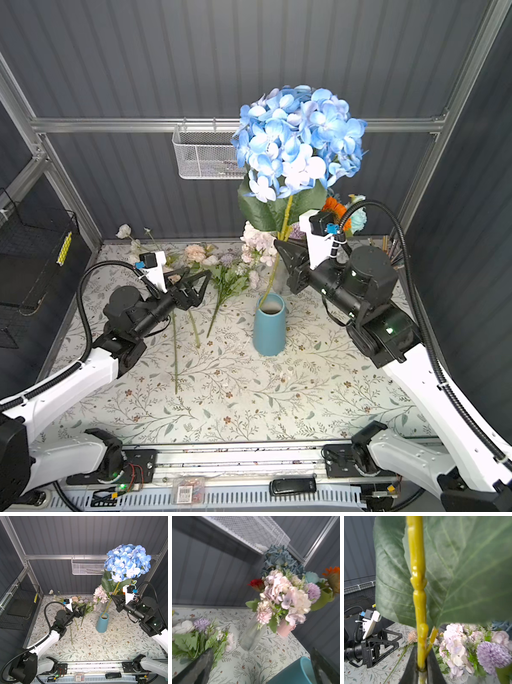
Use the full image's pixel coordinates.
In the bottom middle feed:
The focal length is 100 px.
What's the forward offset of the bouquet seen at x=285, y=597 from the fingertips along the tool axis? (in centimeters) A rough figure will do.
About 15cm along the axis.
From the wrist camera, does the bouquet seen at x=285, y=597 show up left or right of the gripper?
Right, no doubt.
